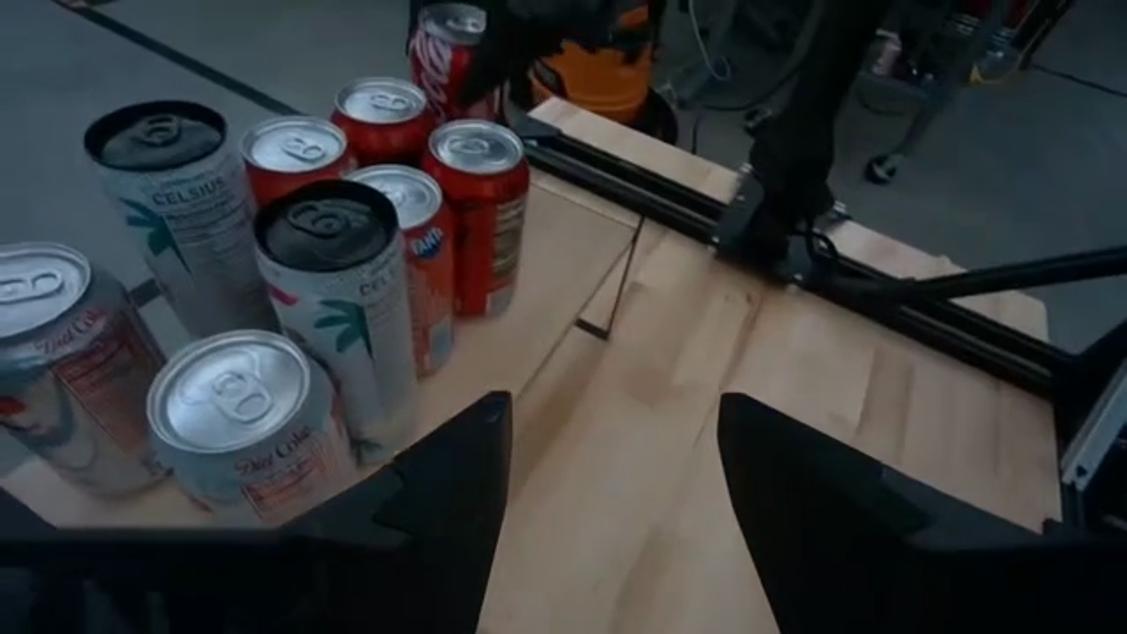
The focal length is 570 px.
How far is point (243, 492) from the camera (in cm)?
20.3
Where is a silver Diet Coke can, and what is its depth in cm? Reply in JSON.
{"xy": [249, 428], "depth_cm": 19.8}
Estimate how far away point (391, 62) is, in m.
2.626
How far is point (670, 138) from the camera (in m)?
2.461
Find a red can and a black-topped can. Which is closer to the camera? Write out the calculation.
Red can: at (476, 164), depth ≈ 31.8 cm
Black-topped can: at (326, 229), depth ≈ 22.5 cm
Comparison: 22.5 < 31.8
Closer to the camera: black-topped can
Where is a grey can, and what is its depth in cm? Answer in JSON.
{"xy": [169, 168], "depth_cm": 23.6}
